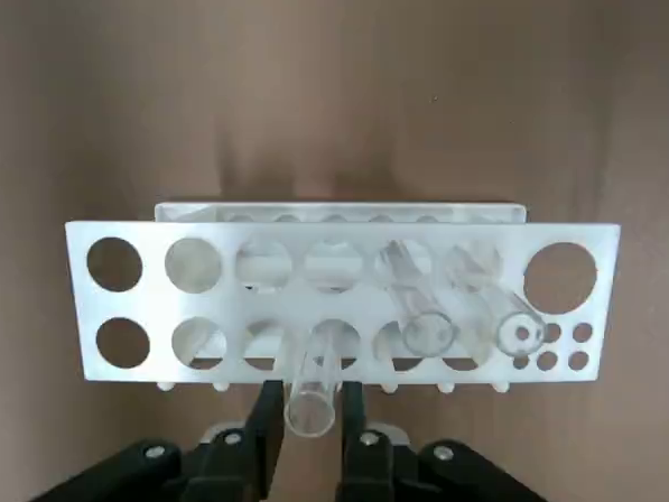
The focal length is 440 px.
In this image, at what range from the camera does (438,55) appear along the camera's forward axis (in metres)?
0.248

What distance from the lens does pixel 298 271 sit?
0.174 m

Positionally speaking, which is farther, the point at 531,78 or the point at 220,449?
the point at 531,78

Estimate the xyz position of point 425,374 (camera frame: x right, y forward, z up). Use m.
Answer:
(0.039, 0.183, -0.053)

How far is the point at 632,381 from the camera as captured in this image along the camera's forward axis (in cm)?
28.7

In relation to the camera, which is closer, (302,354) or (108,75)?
(302,354)

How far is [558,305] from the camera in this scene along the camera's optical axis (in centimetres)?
27.8

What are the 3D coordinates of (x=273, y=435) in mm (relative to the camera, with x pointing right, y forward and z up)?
(-19, 132, -57)

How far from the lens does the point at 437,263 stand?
0.573 feet

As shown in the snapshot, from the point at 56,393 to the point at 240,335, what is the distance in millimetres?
197

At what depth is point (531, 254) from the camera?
176 mm

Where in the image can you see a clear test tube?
(316, 384)

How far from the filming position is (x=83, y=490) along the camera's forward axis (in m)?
0.088

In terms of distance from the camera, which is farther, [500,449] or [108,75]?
[500,449]

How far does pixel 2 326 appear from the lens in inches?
11.08

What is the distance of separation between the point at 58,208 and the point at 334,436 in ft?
0.757

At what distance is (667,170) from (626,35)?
0.083m

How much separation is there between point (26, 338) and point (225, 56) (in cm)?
22.2
